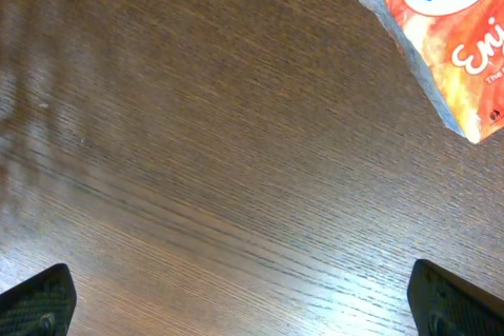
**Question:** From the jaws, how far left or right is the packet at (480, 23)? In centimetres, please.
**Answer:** 8.2 cm right

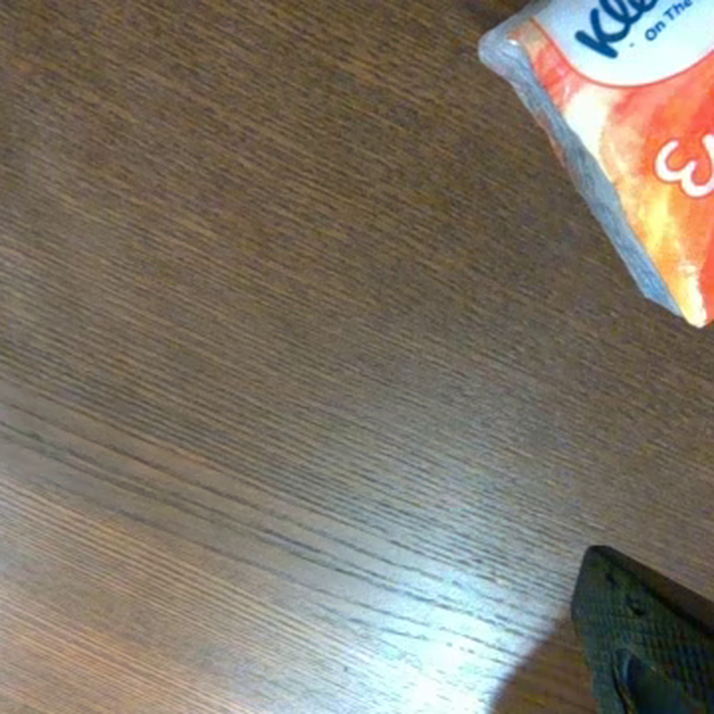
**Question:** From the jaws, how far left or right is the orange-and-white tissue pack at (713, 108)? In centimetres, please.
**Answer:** 8.3 cm right

